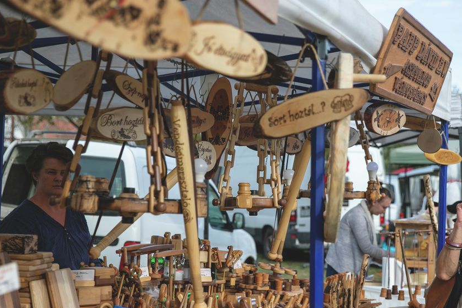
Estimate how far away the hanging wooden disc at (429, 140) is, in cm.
382.2
